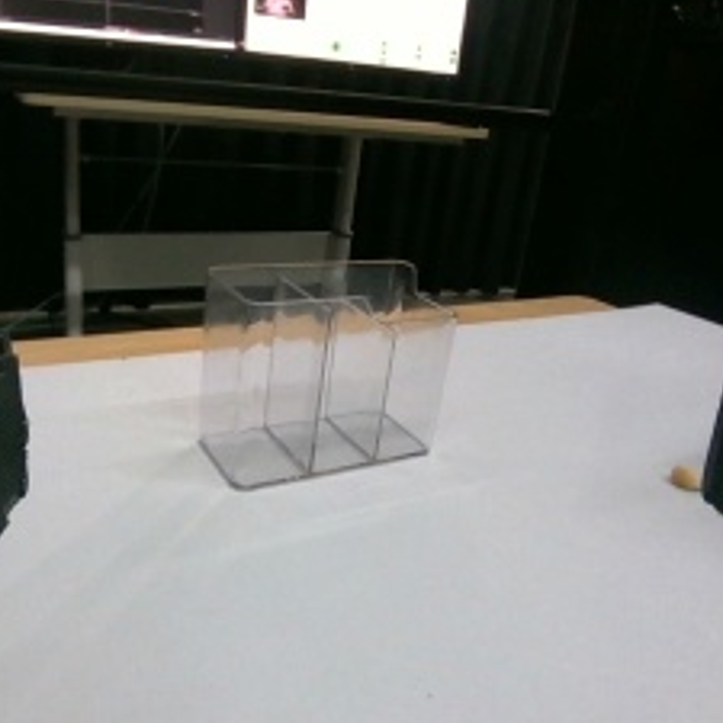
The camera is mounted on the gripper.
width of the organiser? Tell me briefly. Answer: The breadth of the organiser is about 13.3 cm.
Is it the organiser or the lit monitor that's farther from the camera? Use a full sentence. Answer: Comparing how far the organiser and the lit monitor are from the camera, the farther is the lit monitor.
